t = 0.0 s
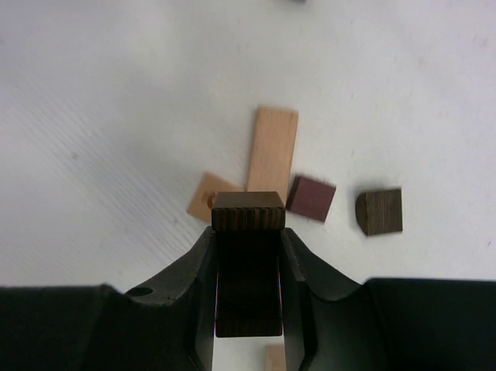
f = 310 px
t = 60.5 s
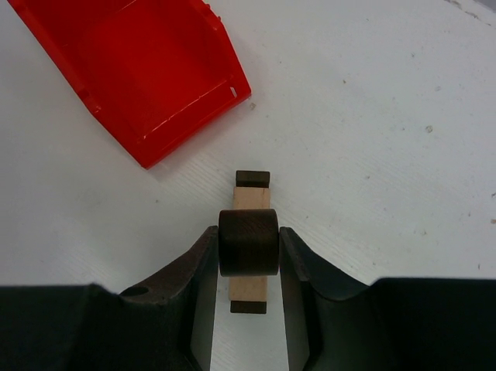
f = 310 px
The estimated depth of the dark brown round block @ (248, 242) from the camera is 15 cm.
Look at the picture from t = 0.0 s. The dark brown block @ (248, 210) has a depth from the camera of 13 cm.
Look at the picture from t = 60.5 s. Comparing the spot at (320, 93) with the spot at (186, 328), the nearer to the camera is the spot at (186, 328).
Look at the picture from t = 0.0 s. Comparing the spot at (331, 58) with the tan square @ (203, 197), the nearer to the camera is the tan square @ (203, 197).
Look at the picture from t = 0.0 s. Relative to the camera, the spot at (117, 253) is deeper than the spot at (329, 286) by 15 cm.
